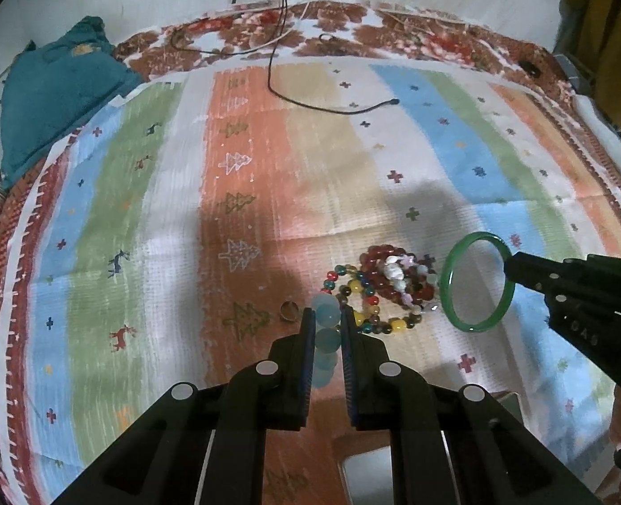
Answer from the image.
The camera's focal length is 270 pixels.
Question: Compute the depth difference, the point at (x=414, y=103) minus the point at (x=542, y=383).
Answer: 212 mm

Question: the depth at the point at (x=378, y=148)?
Answer: 338 mm

Question: Relative to the camera, is the point at (x=230, y=355) farther off than the point at (x=418, y=198)? Return a boolean.
Answer: false

Question: How much distance lies between the point at (x=230, y=355) and the point at (x=418, y=198), point to point?
Answer: 260 mm

Question: I need the depth offset of the point at (x=474, y=271) relative to the point at (x=185, y=331), please.
Answer: 37 mm

Question: Estimate how far the point at (x=378, y=148) lies from the point at (x=474, y=271) in the physical scene.
Answer: 198 mm

